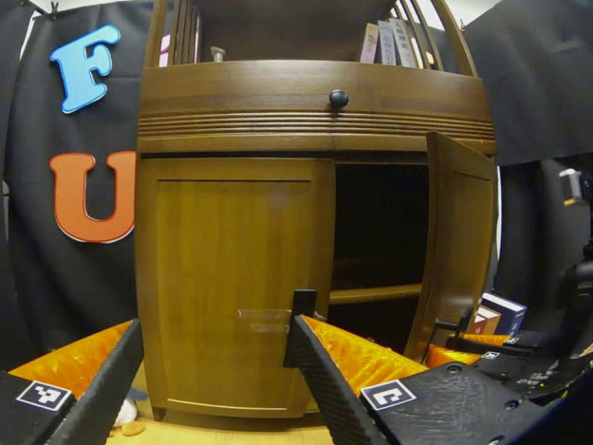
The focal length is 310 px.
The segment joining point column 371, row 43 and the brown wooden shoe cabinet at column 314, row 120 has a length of 0.398 meters.
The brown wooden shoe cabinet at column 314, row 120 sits 0.363 meters from the camera.
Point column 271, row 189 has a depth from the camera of 0.372 meters.
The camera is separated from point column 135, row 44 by 0.693 meters.
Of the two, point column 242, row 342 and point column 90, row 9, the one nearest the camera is point column 242, row 342.
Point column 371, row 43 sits 0.564 meters from the camera.
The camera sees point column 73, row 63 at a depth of 0.624 meters.
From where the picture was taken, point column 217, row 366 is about 0.404 meters away.
